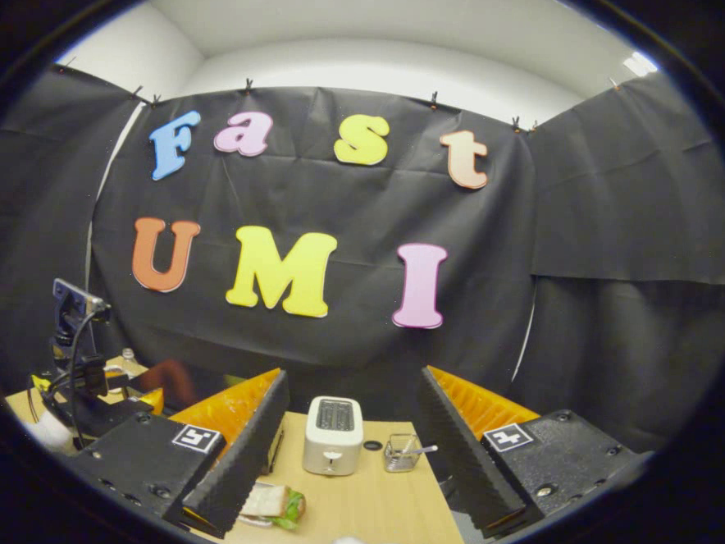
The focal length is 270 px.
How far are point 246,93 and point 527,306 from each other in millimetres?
1504

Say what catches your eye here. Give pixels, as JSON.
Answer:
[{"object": "oven", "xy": [273, 451]}, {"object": "small tray", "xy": [257, 522]}]

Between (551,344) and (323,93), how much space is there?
1378 mm

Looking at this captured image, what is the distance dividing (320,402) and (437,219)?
2.404 feet

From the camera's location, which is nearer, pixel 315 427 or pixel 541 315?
pixel 315 427

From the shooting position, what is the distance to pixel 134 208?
73.7 cm

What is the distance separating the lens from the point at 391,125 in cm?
86.6

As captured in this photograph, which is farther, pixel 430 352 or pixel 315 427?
pixel 430 352

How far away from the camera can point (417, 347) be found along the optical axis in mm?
824

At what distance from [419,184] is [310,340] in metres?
0.696

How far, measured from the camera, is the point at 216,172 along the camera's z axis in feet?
2.600

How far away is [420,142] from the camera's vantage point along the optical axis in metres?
0.876

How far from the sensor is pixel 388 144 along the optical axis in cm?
86.2

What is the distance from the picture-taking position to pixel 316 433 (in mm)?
434

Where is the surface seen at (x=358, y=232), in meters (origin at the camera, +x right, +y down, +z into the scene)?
(-0.011, -0.144, 0.846)

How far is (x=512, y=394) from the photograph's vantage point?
78.8cm

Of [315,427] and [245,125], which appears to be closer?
[315,427]

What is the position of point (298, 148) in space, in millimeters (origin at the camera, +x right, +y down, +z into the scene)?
(-223, -507, 838)
